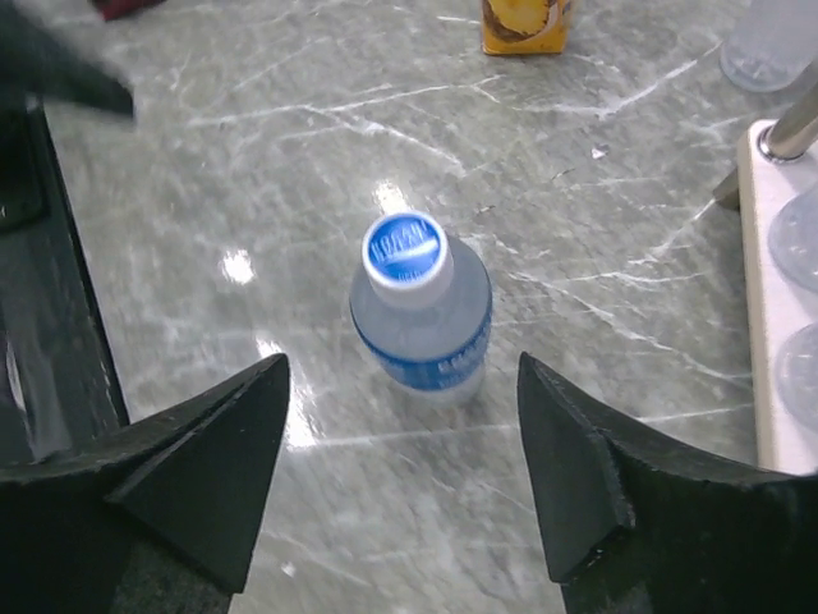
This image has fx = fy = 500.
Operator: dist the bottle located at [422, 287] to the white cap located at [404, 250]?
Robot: 0.5 inches
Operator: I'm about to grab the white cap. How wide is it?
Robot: 1.1 inches
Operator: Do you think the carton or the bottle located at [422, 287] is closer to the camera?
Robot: the bottle
